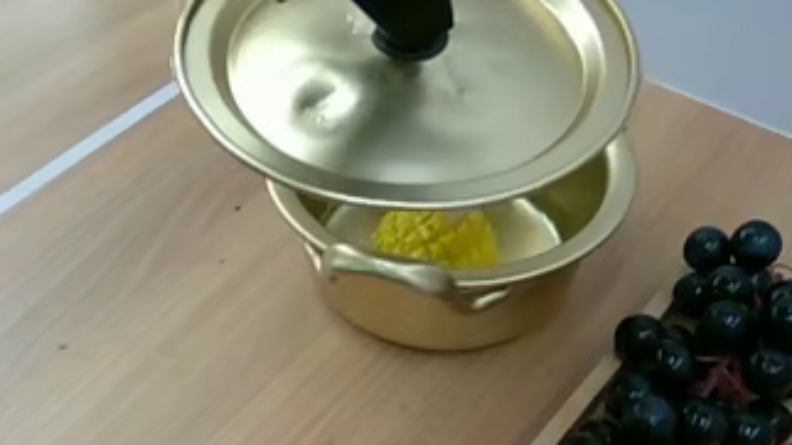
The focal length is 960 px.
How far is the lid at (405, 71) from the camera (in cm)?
37.1
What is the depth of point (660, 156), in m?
0.532
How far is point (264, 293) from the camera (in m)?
0.469
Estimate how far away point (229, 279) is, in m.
0.476
